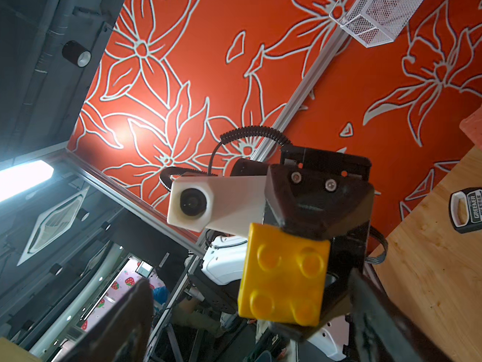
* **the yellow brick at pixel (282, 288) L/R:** right
